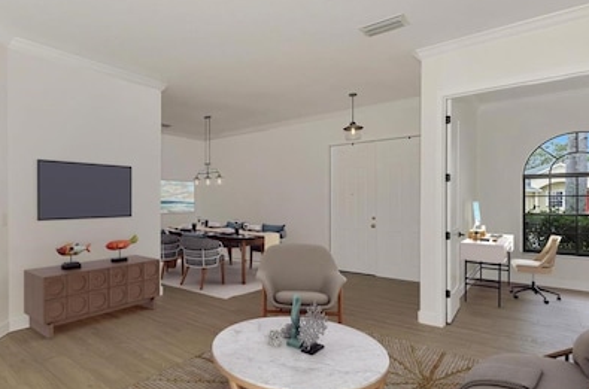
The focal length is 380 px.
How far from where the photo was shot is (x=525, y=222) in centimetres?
675

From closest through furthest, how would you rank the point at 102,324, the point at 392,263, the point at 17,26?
the point at 17,26, the point at 102,324, the point at 392,263

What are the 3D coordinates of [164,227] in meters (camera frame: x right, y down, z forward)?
(-2.93, 0.73, 8.16)

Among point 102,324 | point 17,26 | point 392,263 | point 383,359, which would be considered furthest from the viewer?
point 392,263

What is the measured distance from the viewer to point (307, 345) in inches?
92.4

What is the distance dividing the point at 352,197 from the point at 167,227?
4.05m

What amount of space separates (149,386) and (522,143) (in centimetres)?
646

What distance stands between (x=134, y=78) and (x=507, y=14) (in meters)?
4.04

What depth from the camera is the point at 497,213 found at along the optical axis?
6.89 meters

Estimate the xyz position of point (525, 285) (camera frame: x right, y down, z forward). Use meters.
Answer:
(3.36, 1.37, 6.37)

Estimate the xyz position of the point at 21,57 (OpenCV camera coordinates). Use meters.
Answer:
(-2.81, -1.41, 3.54)

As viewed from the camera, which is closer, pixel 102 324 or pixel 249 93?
pixel 102 324

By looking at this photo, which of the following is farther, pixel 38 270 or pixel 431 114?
pixel 431 114

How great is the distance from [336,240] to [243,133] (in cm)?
321

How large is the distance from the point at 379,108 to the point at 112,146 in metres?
4.51

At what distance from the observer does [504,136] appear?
6807 millimetres

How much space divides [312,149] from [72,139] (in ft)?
15.3

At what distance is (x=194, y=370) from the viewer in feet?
9.56

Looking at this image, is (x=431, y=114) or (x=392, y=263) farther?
(x=392, y=263)

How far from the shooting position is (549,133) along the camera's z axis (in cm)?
651

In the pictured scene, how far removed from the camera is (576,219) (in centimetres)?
655

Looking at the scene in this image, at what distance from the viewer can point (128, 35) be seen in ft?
11.7

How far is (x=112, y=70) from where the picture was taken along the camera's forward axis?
442 cm
